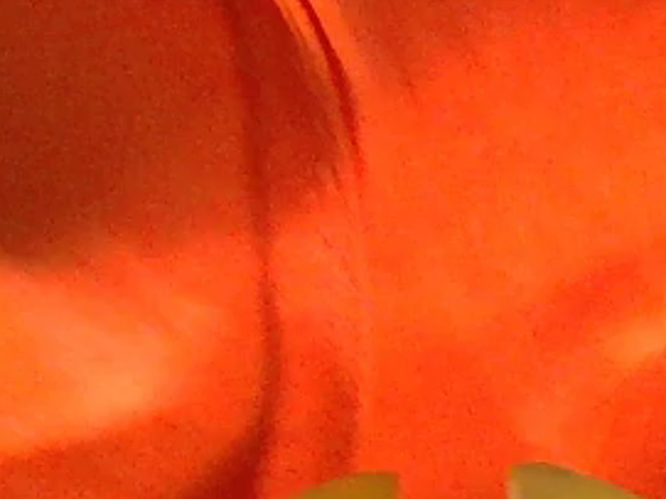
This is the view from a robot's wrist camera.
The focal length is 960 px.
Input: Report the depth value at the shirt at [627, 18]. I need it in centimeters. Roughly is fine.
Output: Estimated at 16 centimeters.
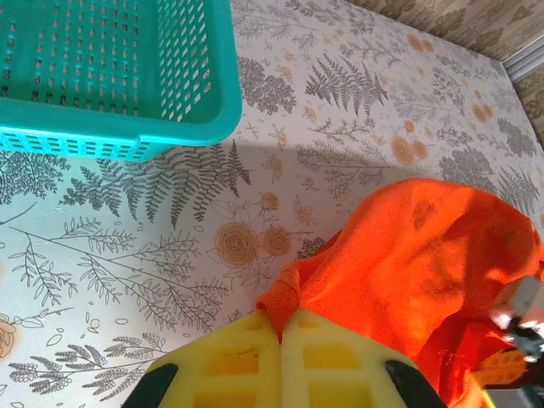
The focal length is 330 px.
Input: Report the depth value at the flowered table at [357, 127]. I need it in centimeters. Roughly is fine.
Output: Estimated at 43 centimeters.
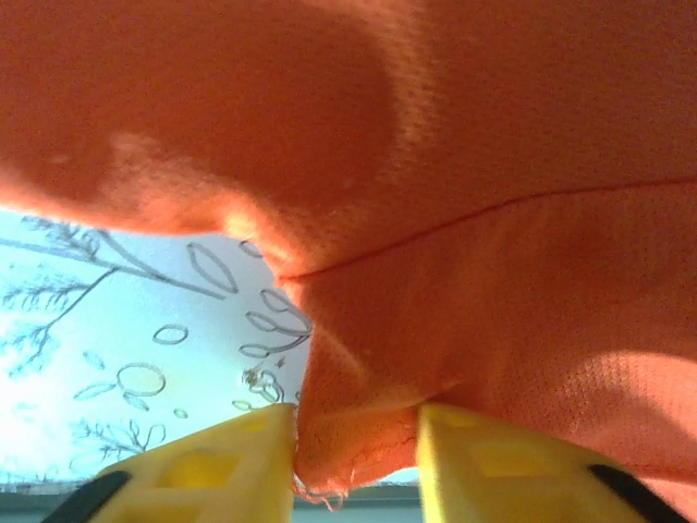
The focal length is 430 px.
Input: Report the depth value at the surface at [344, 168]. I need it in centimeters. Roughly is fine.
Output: Estimated at 7 centimeters.
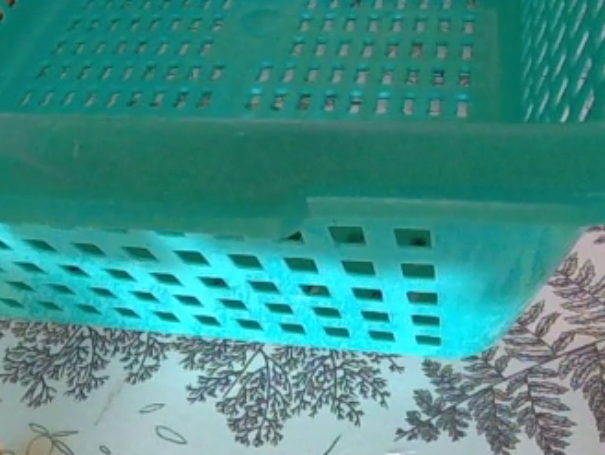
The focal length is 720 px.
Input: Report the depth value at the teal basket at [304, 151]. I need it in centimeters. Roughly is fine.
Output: Estimated at 8 centimeters.
